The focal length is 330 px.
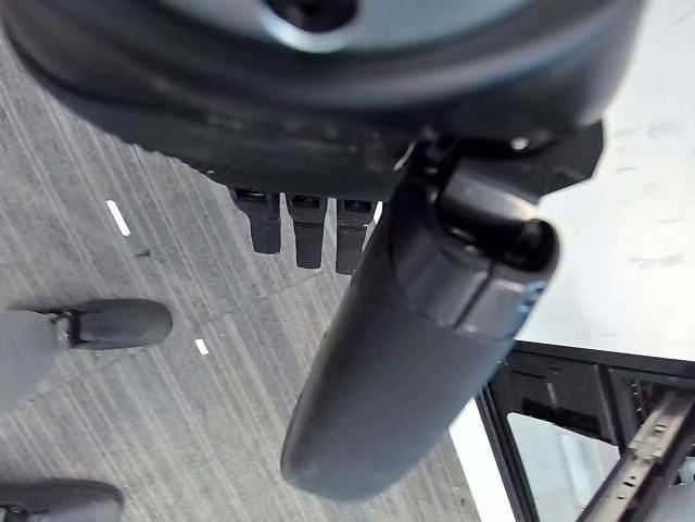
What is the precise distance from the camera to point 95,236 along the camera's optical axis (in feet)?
1.69

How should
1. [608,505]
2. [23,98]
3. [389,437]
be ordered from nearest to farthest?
[389,437], [608,505], [23,98]

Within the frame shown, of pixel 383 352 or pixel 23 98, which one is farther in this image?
pixel 23 98

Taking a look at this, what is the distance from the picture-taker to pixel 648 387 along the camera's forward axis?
40.5cm

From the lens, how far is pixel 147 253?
1.792 ft

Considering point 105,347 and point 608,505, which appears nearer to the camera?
point 608,505

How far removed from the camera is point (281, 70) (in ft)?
0.14

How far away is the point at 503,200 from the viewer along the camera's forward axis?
5.1cm

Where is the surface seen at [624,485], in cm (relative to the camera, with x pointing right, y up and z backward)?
(25.1, -20.3, -31.3)

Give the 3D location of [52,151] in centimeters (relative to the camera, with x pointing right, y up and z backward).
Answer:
(-47.2, 18.5, -49.6)

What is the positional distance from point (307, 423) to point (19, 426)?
65.8 centimetres

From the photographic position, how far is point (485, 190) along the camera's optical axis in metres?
0.05

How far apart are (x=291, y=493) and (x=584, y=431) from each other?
52.9 cm

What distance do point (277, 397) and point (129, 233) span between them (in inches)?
15.02

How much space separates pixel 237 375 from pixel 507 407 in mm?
535

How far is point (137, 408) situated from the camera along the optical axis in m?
0.54

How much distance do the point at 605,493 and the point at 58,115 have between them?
2.807 ft

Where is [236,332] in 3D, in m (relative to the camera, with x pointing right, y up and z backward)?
(-0.232, -0.107, -0.601)

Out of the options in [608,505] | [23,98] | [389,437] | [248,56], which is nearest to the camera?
[248,56]

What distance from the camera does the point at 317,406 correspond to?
0.07 m

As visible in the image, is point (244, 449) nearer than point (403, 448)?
No

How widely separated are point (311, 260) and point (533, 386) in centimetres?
56.6

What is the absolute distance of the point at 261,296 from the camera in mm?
622
